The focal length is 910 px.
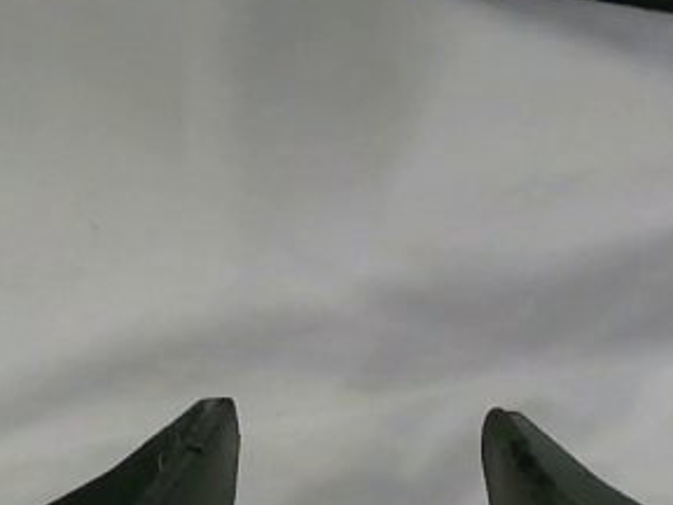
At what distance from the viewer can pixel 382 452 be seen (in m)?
0.24

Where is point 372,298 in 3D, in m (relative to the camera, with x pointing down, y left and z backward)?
(0.011, -0.009, -0.214)

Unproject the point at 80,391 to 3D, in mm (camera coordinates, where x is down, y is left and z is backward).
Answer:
(34, 62, -223)

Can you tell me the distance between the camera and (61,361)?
0.22m

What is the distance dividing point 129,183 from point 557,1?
0.314 feet

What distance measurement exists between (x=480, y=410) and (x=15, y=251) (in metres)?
0.12

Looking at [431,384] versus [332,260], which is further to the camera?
[431,384]

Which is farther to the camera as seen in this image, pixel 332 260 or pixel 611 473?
pixel 611 473

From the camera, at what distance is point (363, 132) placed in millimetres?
193

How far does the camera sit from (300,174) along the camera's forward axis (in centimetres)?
19.7

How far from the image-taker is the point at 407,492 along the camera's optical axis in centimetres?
24.7

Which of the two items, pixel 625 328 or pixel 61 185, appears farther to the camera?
pixel 625 328

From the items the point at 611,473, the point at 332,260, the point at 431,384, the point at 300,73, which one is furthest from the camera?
the point at 611,473

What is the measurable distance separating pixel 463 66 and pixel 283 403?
9.5cm

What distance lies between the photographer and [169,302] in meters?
0.21

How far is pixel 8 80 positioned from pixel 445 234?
0.10m

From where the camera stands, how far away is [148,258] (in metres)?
0.20

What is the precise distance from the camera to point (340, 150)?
19.5 centimetres

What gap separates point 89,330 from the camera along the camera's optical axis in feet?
0.70

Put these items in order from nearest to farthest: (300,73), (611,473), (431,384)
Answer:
(300,73) → (431,384) → (611,473)

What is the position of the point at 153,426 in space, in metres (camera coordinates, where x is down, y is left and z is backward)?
(0.044, 0.046, -0.230)

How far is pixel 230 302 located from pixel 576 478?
11.9 cm
